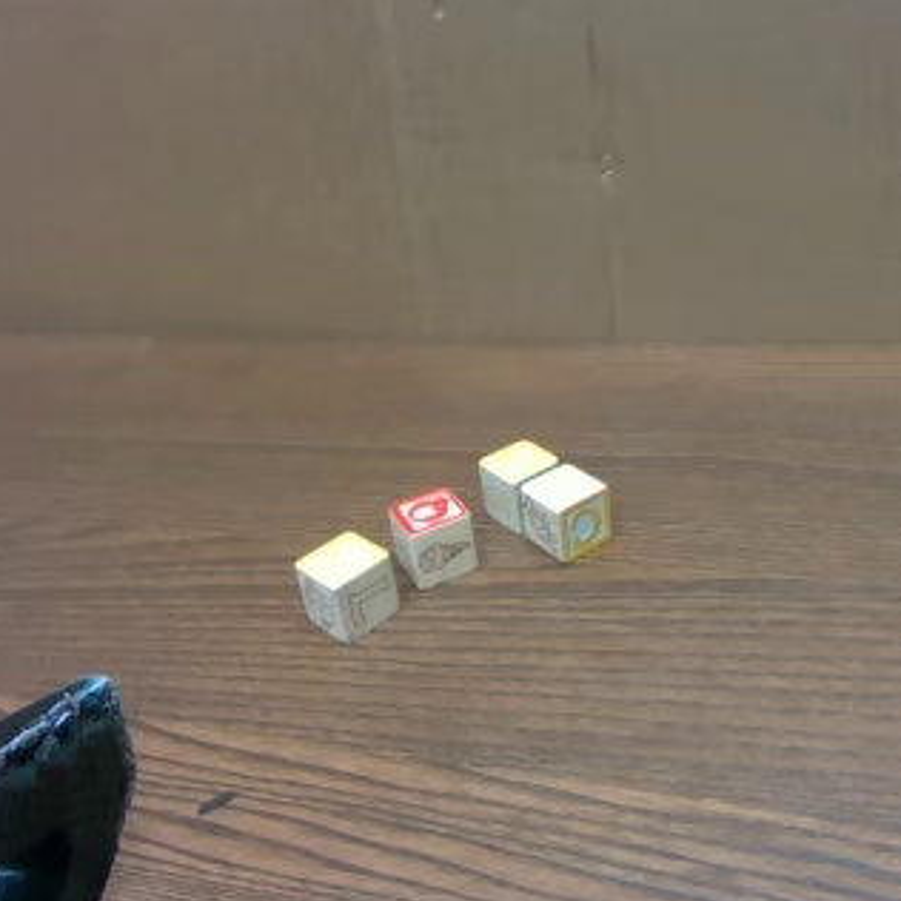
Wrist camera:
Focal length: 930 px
Can you estimate how wide the pale block at (346,574) actually is in inches?
1.5 in
What is the distance between the camera and the pale block at (346,574) in inches?
15.0 in
